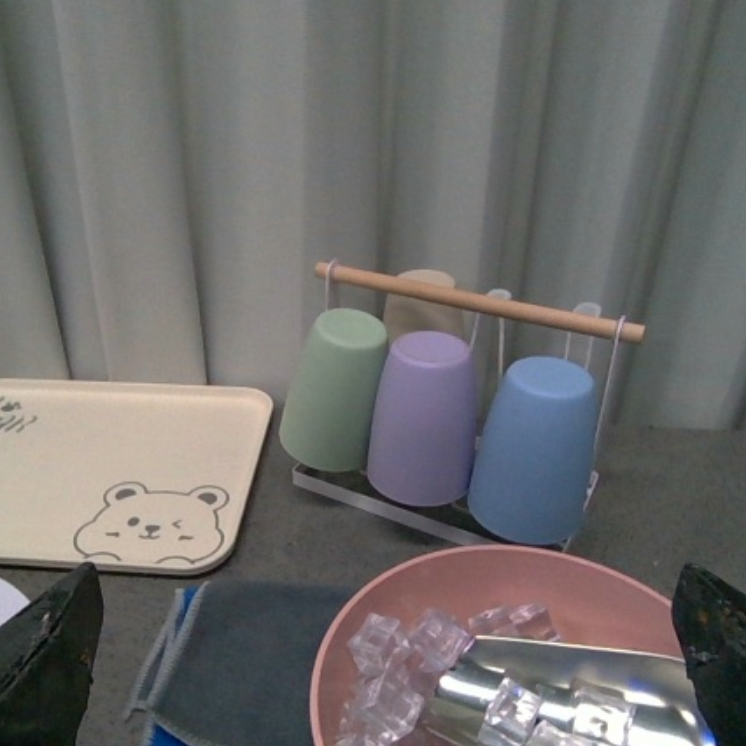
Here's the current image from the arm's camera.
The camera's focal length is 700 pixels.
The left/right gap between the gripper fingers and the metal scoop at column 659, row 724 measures 13.6 centimetres to the right.
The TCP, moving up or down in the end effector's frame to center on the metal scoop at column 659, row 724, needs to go 18.6 centimetres down.
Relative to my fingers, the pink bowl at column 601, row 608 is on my right.
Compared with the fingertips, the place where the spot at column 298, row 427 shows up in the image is higher.
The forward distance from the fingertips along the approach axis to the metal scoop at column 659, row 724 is 11.4 centimetres.
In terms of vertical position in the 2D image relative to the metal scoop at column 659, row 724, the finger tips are further up.
